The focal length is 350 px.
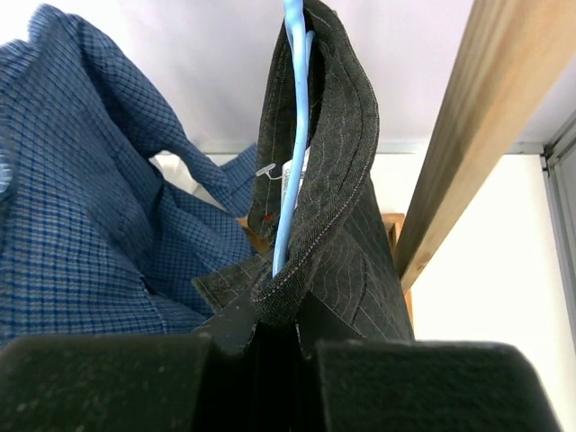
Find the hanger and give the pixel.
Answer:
(301, 113)

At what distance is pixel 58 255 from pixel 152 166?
0.316 metres

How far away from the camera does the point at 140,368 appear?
1.26 inches

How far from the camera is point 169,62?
0.549 metres

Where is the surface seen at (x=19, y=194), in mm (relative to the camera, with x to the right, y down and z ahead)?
(-167, -15, 216)

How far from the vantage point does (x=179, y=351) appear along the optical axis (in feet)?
0.108

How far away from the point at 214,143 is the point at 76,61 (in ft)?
1.390

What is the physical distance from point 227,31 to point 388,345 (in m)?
0.533

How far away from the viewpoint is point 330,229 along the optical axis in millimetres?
96

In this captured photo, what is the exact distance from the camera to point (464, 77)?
137mm

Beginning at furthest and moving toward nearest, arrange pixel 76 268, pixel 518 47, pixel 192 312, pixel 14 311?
pixel 192 312
pixel 76 268
pixel 14 311
pixel 518 47

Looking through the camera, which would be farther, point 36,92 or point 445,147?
point 36,92

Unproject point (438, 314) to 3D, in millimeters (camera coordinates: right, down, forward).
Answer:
(234, 148, 544)

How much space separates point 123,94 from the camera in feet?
1.311

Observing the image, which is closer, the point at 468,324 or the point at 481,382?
the point at 481,382

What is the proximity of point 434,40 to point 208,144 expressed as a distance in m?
0.467

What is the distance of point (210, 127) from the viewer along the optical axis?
69.1 cm

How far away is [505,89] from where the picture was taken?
114 mm
